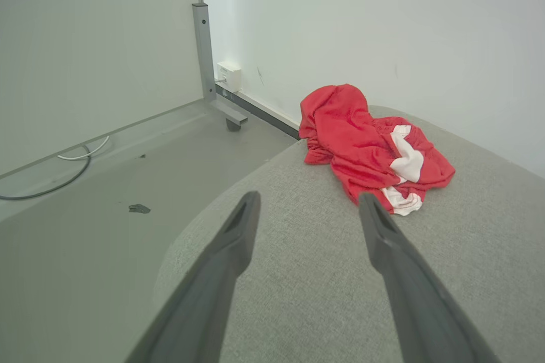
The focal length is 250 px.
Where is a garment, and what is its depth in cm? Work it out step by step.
Pixel: (366, 146)
Opposite edges: (304, 98), (424, 196)
Size in the image = √((424 − 304)² + (196 − 98)²) = 155 px
Real size ≈ 20.4 cm
Depth = focal length × real size / size in the image = 250 × 20.4 / 155 = 32.9 cm
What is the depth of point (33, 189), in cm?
60.3
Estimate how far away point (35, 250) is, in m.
0.50
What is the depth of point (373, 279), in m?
0.23
